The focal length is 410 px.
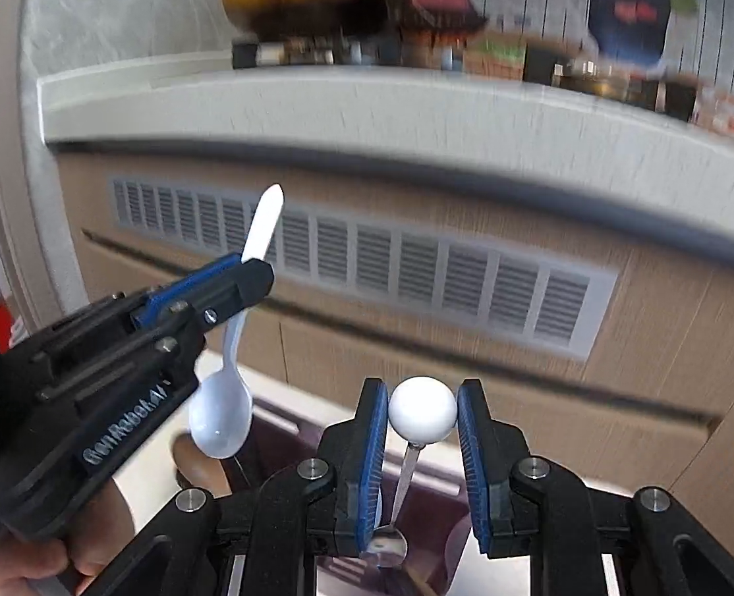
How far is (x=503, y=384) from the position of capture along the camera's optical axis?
33.4cm

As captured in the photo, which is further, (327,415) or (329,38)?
(329,38)

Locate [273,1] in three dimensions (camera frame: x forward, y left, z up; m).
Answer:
(0.415, 0.136, 0.379)

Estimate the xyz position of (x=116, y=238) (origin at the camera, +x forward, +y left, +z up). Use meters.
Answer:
(0.505, 0.368, 0.081)

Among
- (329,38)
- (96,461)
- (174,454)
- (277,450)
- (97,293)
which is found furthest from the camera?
(97,293)

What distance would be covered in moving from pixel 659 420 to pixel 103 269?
2.527 feet

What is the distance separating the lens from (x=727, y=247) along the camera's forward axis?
0.628 feet

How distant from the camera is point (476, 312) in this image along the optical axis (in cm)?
30.6

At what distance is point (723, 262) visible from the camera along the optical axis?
0.646 ft

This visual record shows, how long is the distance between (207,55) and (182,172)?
549 millimetres

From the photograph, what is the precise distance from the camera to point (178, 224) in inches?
16.50

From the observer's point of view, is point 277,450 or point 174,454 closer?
point 174,454

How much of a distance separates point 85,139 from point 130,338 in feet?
1.532

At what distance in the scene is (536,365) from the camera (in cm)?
30.3

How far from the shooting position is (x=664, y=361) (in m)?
0.249

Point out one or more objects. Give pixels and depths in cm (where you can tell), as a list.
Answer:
- kitchen counter (424,114): 22.9 cm
- dark purple utensil holder (391,575)

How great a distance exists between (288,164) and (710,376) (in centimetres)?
39.0

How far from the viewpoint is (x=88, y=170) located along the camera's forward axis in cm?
47.5
